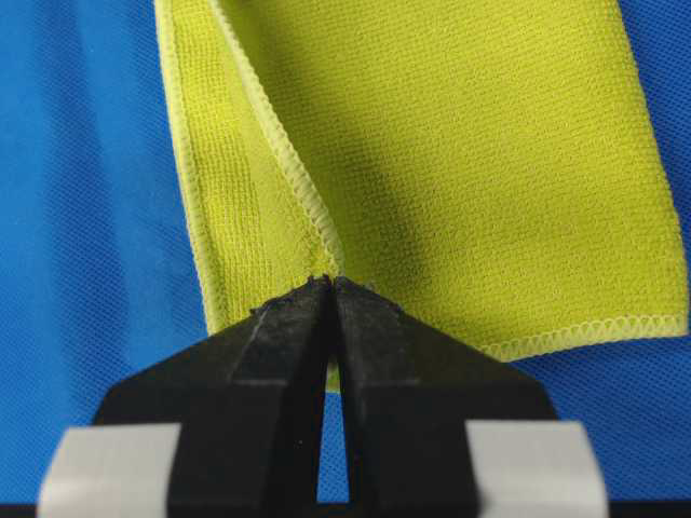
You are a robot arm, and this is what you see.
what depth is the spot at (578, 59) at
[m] 0.193 m
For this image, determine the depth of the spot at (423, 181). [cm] 19.2 cm
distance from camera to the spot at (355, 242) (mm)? 190 mm
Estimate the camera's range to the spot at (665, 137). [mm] 197 mm
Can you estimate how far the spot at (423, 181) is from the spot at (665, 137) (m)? 0.070 m
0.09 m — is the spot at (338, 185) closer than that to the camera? no
